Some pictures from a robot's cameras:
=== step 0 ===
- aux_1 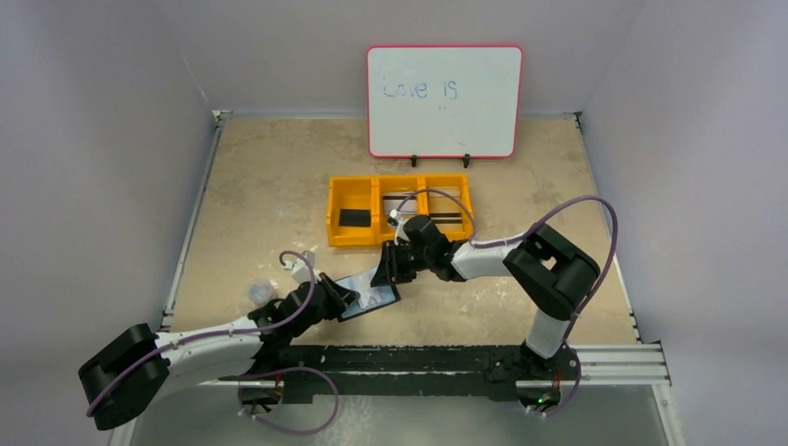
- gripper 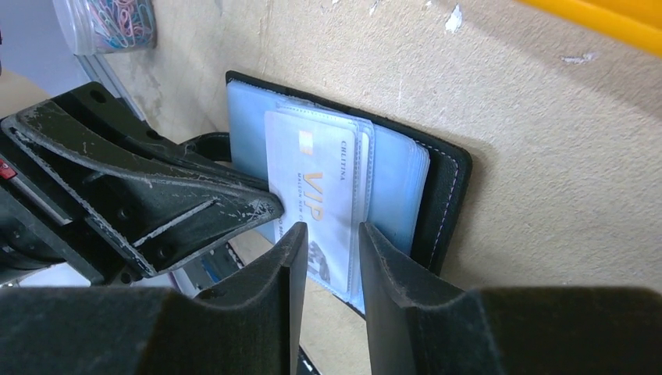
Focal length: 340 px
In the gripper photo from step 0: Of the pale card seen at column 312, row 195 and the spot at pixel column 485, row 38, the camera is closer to the spot at pixel column 485, row 38.
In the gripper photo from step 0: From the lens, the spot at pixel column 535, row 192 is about 10 centimeters away.
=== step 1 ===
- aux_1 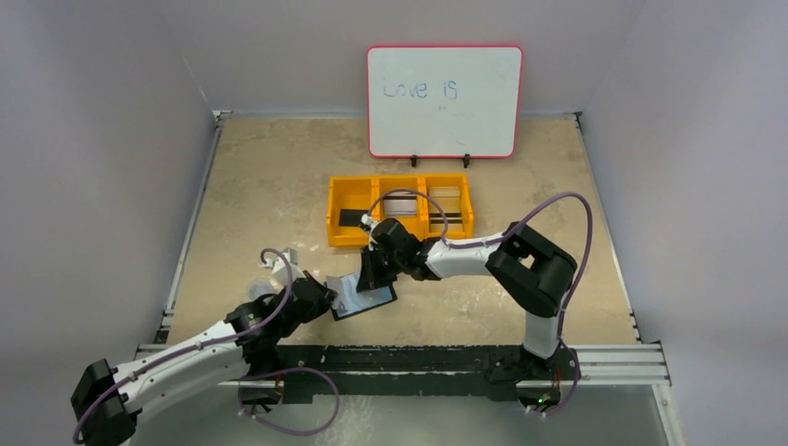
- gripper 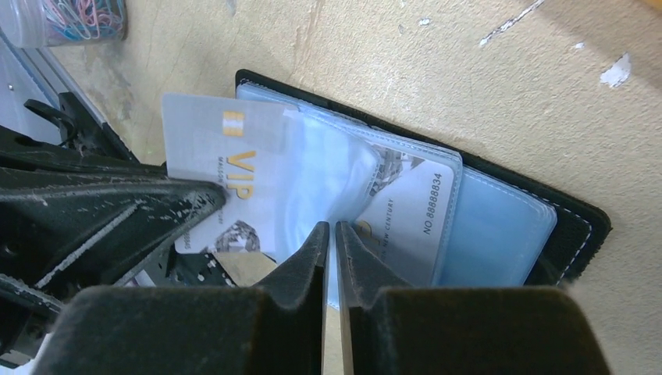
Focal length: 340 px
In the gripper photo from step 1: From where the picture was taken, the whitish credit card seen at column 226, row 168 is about 15 centimeters away.
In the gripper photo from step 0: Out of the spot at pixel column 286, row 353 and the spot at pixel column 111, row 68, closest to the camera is the spot at pixel column 286, row 353.
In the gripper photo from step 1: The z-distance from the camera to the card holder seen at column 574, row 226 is 9 centimeters.
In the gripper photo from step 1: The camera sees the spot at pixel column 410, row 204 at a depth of 12 centimeters.
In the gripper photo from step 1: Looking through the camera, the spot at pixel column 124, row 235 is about 15 centimeters away.
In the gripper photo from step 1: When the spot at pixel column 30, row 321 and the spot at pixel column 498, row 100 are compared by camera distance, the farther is the spot at pixel column 30, row 321.
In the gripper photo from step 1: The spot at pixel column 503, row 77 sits 10 centimeters from the camera.
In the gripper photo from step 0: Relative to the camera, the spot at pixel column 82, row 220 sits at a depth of 17 centimeters.
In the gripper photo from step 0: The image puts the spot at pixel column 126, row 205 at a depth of 18 centimeters.
